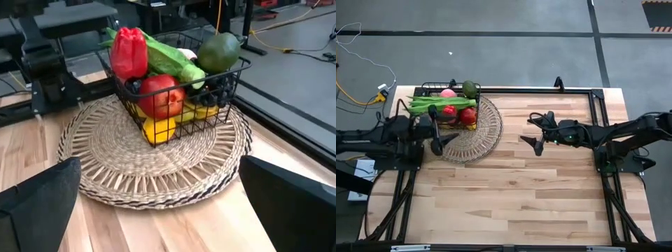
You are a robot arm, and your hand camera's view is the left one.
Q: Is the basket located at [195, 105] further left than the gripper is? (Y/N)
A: N
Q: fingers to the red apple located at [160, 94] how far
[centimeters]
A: 25.6 centimeters
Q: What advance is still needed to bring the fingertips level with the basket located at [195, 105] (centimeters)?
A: 30.3 centimeters
